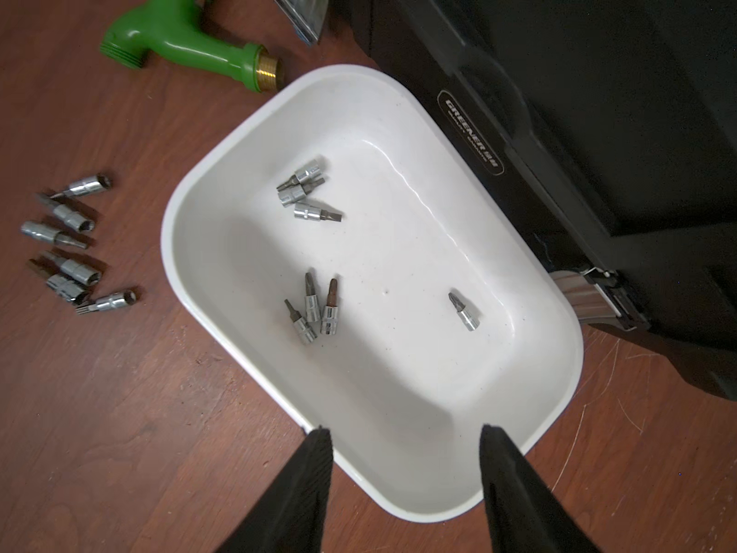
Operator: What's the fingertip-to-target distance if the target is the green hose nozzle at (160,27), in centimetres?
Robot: 25.9
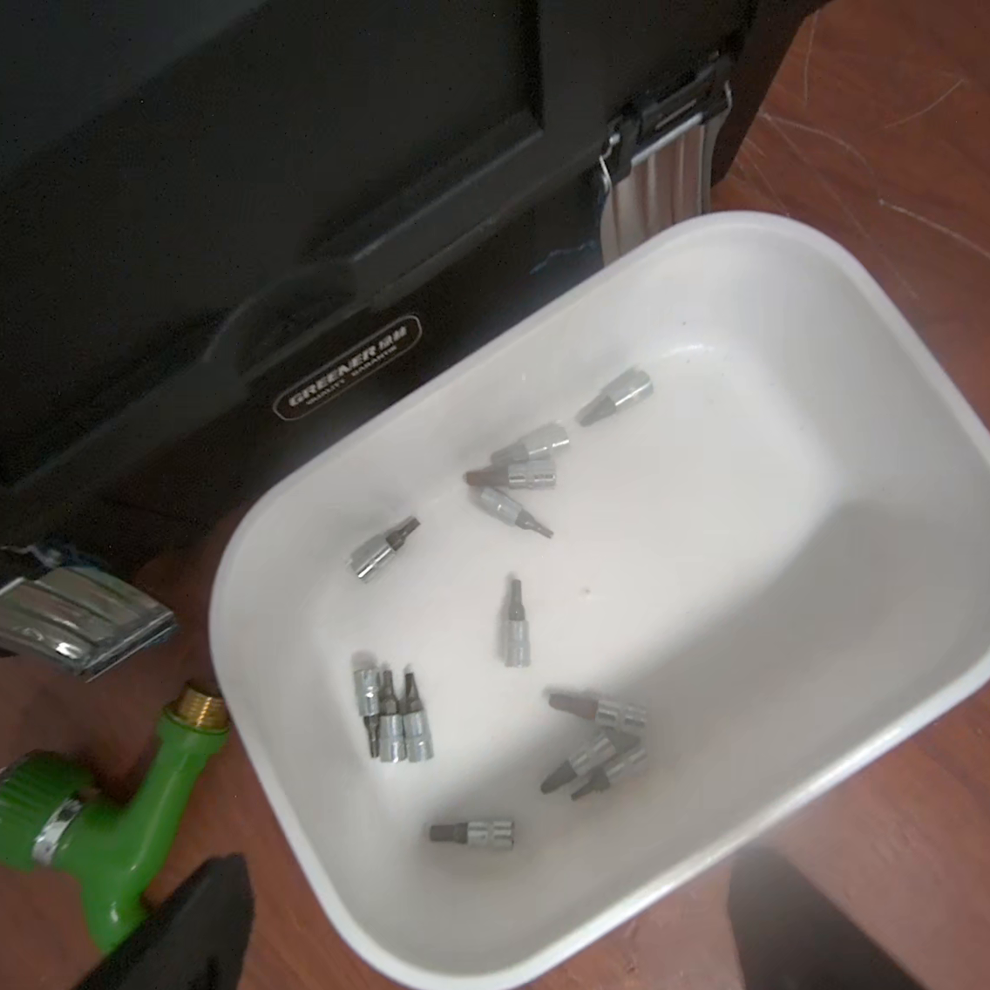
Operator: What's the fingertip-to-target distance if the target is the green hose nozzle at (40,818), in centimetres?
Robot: 23.3
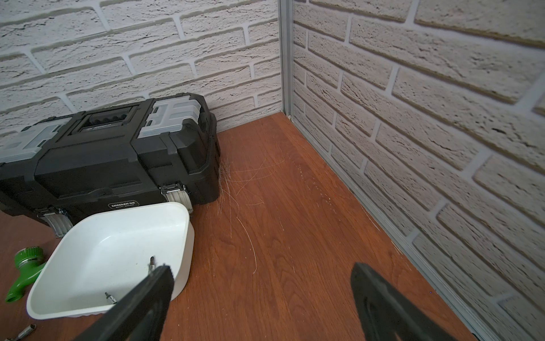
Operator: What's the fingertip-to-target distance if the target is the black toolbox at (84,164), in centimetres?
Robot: 39.7
